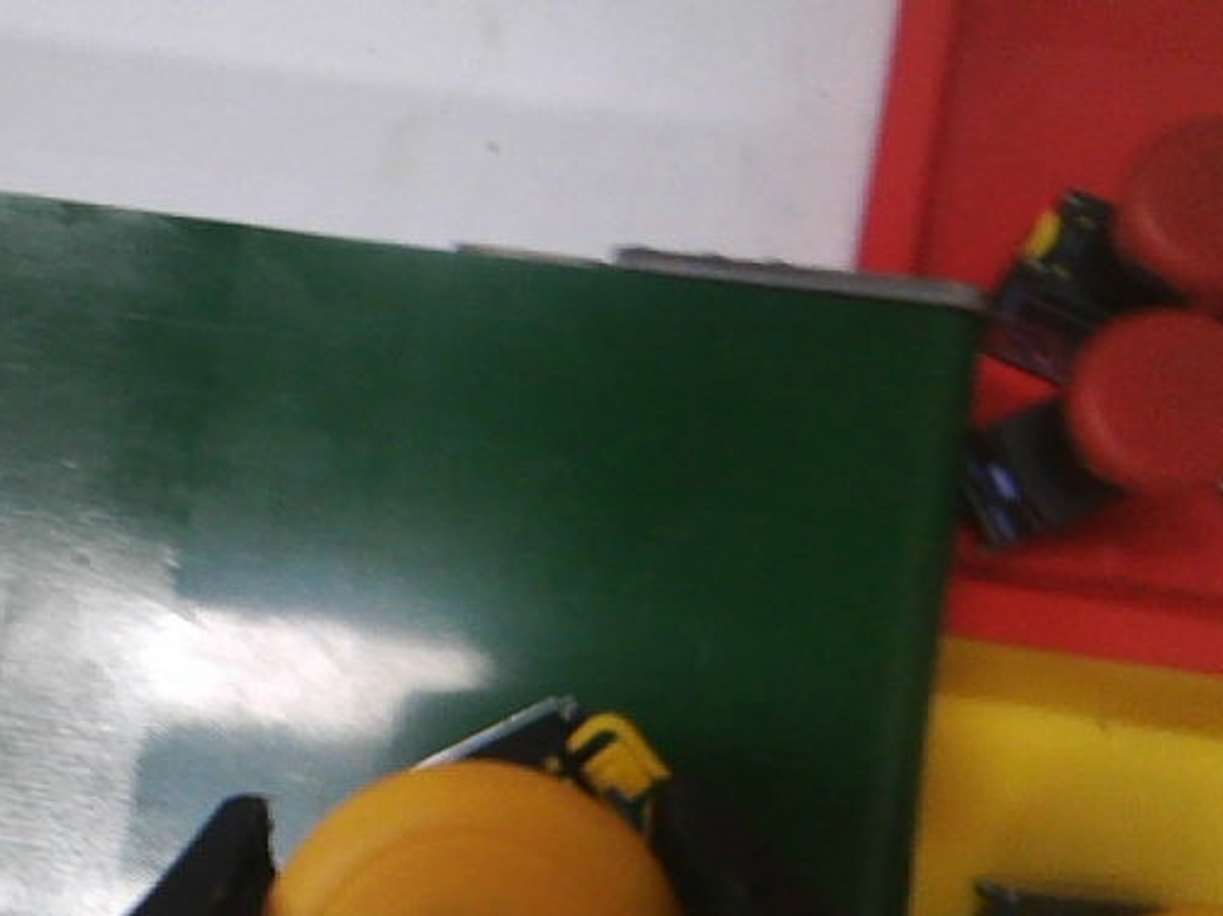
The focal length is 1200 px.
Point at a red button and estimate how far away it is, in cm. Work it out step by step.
Location: (1151, 403)
Edge pixels: (1152, 313), (1152, 490)
Span in the image = 490 − 313 = 177 px
Physical span ≈ 3.5 cm
Distance from the camera = focal length × physical span ÷ span in the image = 1200 × 3.5 ÷ 177 = 23.7 cm
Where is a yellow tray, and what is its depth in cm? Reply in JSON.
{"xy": [1075, 768], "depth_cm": 29.6}
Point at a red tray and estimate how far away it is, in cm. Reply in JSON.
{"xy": [1022, 98], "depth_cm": 32.3}
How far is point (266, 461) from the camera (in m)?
0.245
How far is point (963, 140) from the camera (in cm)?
32.2
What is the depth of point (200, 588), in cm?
24.2
